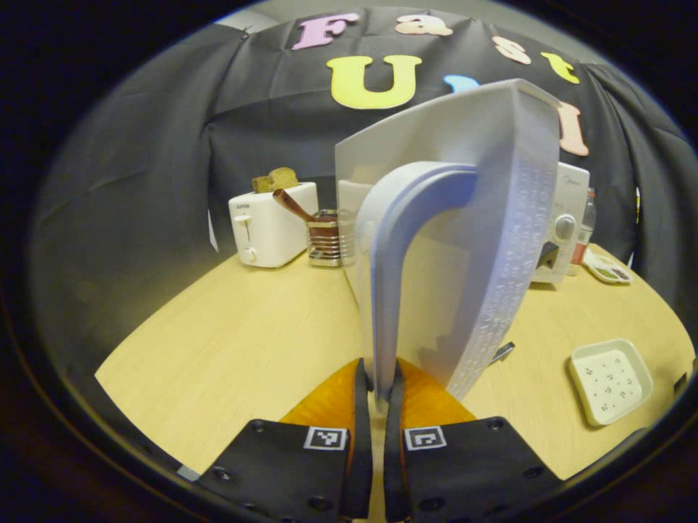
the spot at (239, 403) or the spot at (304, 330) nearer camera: the spot at (239, 403)
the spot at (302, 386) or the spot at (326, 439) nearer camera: the spot at (326, 439)
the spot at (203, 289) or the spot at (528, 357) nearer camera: the spot at (528, 357)
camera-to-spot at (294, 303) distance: 37.3 cm
